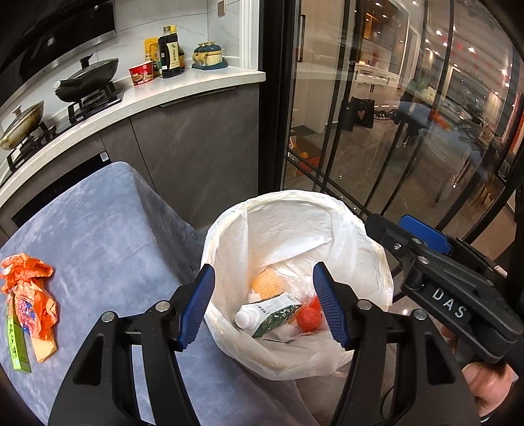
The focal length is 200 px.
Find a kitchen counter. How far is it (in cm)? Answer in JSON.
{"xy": [147, 101], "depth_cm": 49.4}
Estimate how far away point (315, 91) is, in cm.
57.5
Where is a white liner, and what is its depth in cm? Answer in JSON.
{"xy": [294, 226], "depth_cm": 34.6}
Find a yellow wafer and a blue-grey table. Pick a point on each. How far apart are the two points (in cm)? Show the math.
Yellow wafer: pixel (263, 283), depth ≈ 42.8 cm
Blue-grey table: pixel (98, 229), depth ≈ 24.3 cm
Gap in the image plane ≈ 29.3 cm
Depth gap = 42.8 - 24.3 = 18.5 cm
Distance = sqrt(gap in the image plane^2 + depth gap^2) = sqrt(29.3^2 + 18.5^2) = 34.7 cm
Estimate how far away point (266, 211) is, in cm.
30.4
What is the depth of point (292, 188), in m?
0.95
